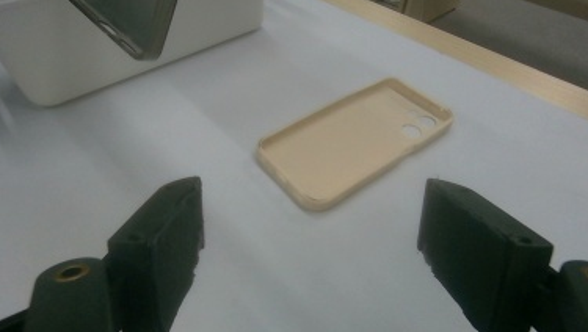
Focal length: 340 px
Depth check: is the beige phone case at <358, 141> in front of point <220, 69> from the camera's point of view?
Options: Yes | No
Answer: Yes
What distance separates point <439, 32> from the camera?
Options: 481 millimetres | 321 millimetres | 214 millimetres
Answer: 481 millimetres
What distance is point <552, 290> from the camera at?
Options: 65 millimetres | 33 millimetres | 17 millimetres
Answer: 65 millimetres
